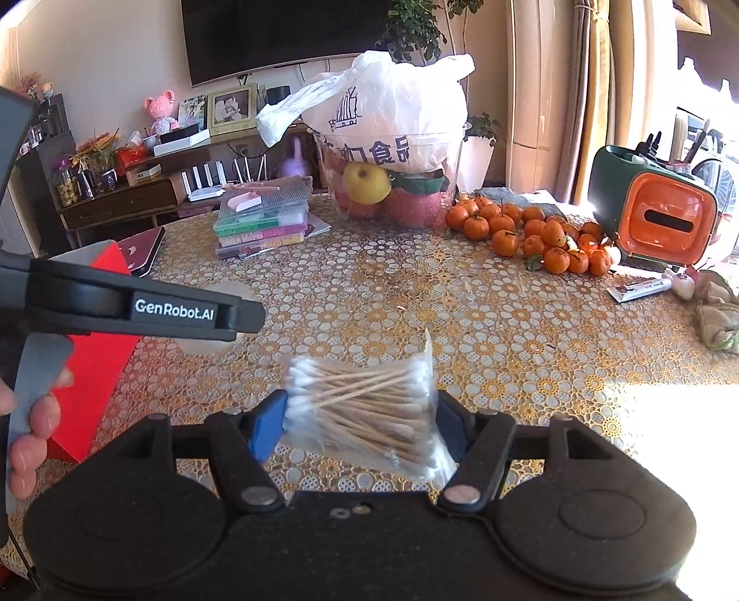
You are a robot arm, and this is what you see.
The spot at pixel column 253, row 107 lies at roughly 62.6 inches from the camera.
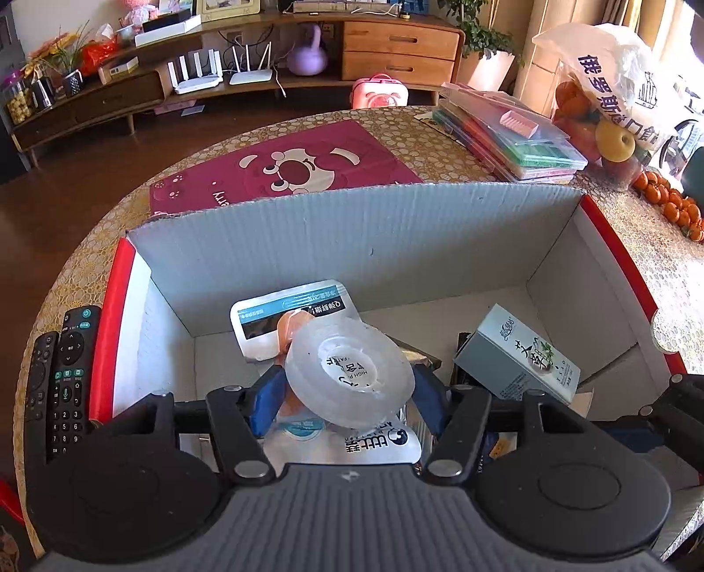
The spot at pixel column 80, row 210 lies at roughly 41.1 inches from the camera.
